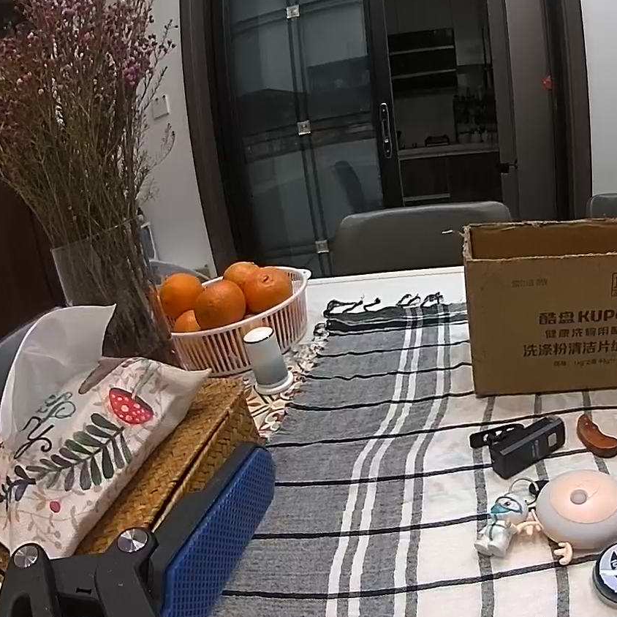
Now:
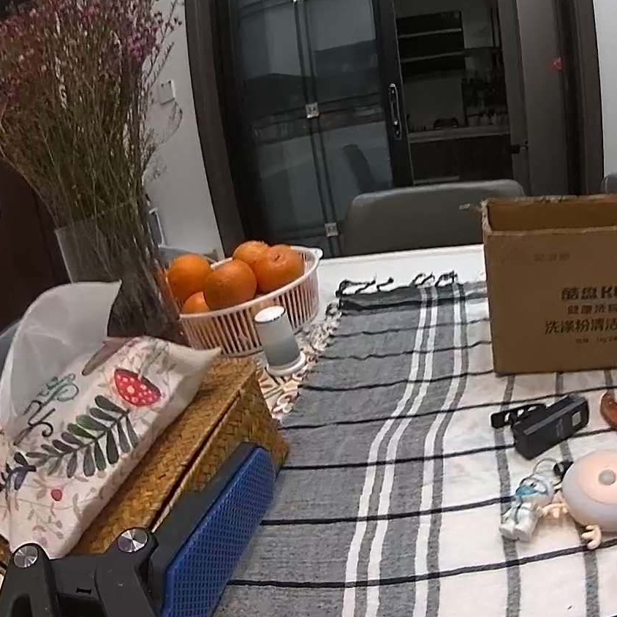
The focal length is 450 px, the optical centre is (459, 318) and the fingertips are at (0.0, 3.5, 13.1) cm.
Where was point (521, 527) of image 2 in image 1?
[496, 543]
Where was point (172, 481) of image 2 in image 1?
[164, 496]
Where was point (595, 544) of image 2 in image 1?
[567, 561]
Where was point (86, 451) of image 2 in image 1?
[83, 466]
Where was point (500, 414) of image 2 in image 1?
[479, 435]
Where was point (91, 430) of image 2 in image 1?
[88, 446]
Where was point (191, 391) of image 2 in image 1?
[182, 410]
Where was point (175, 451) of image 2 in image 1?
[167, 467]
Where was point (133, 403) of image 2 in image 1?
[127, 421]
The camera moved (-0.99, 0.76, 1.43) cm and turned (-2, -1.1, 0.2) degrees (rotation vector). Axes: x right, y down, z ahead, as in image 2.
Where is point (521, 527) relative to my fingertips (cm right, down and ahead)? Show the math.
In image 1: (496, 543)
Lens distortion: too large to triangulate
Depth by eye ≈ 27.2 cm
Right of the camera ≈ 4.1 cm
Down from the camera ≈ 13.8 cm
From the fingertips = (right, down, depth) − fingertips = (4.1, 13.8, 27.2) − (0.0, 3.5, 13.1) = (4.1, 10.3, 14.1) cm
Between the fingers? no
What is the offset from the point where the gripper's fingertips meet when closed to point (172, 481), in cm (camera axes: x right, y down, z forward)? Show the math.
In image 1: (164, 496)
Lens distortion: too large to triangulate
Depth by eye ≈ 22.2 cm
Right of the camera ≈ -17.6 cm
Down from the camera ≈ 10.0 cm
From the fingertips = (right, down, depth) − fingertips = (-17.6, 10.0, 22.2) − (0.0, 3.5, 13.1) = (-17.6, 6.5, 9.1) cm
Between the fingers? no
